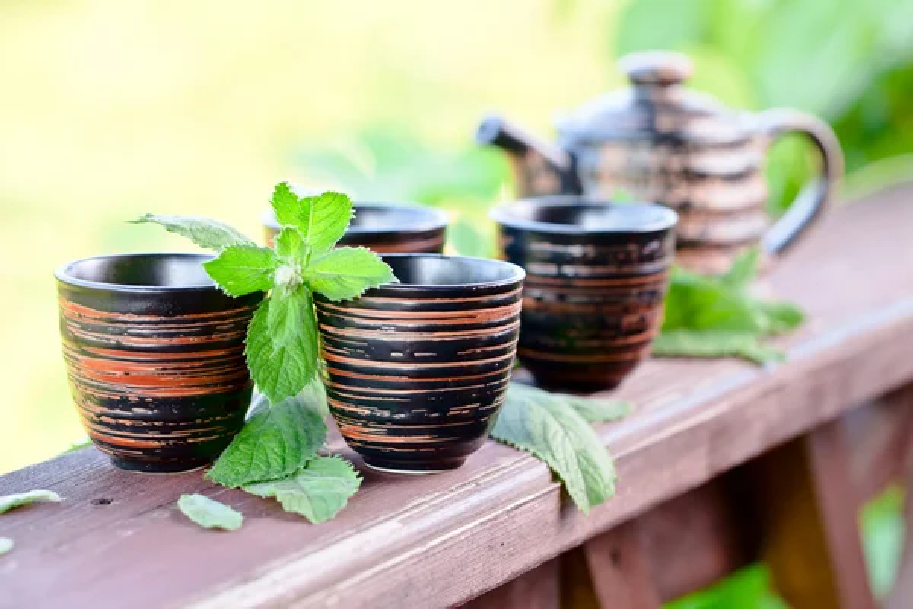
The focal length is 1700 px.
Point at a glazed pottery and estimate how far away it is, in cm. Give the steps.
Pixel: (676, 162)
Endpoints: (484, 122), (831, 195)
Size in the image = √((831 - 484)² + (195 - 122)²) = 355 px
Real size ≈ 17.2 cm
Distance = focal length · real size / size in the image = 1700 · 17.2 / 355 = 82.4 cm
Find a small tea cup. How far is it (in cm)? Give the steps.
Pixel: (154, 358)
Endpoints: (114, 256), (197, 466)
Size in the image = √((197 - 114)² + (466 - 256)²) = 226 px
Real size ≈ 7.5 cm
Distance = focal length · real size / size in the image = 1700 · 7.5 / 226 = 56.4 cm
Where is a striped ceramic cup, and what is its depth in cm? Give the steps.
Pixel: (422, 360)
Endpoints: (364, 460), (483, 259)
Size in the image = √((483 - 364)² + (460 - 259)²) = 234 px
Real size ≈ 7.8 cm
Distance = focal length · real size / size in the image = 1700 · 7.8 / 234 = 56.7 cm
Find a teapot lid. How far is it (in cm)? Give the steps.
Pixel: (655, 107)
Endpoints: (559, 121), (743, 113)
Size in the image = √((743 - 559)² + (121 - 113)²) = 184 px
Real size ≈ 9.0 cm
Distance = focal length · real size / size in the image = 1700 · 9.0 / 184 = 83.2 cm
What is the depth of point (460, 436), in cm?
57.7
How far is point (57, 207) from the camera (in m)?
1.075
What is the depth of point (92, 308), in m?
0.558
